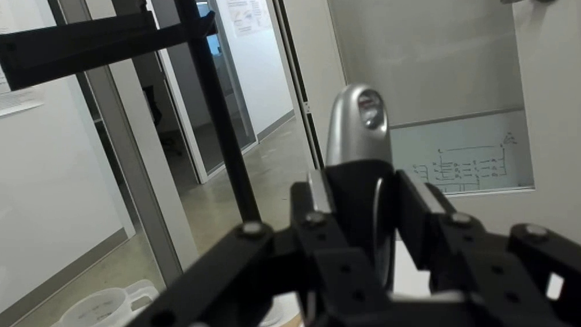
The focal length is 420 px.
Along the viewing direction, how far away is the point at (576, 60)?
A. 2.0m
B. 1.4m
B
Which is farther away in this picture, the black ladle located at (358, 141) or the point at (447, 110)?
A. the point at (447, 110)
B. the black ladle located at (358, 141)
A
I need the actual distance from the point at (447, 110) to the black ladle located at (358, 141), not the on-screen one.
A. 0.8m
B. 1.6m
B
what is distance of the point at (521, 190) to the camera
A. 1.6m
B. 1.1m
A
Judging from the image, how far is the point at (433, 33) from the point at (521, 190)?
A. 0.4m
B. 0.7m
B
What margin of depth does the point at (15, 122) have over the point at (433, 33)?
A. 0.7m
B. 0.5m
A
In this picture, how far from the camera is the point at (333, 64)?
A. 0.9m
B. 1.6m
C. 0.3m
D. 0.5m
B
